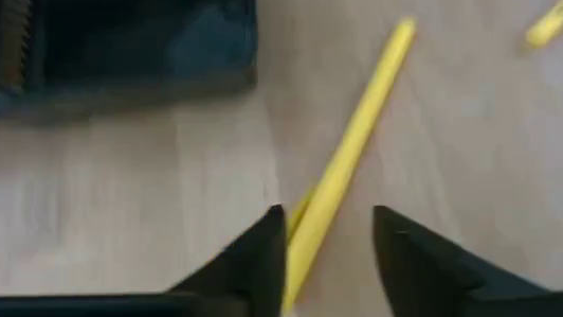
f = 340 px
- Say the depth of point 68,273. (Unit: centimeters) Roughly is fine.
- about 17 cm
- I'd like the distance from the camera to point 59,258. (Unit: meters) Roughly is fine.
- about 0.17 m
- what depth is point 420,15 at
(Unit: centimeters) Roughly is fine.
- about 16 cm
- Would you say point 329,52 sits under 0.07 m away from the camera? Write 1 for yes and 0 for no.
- 0
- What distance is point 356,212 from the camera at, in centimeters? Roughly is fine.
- about 15 cm
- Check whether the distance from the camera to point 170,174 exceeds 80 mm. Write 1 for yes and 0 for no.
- 1
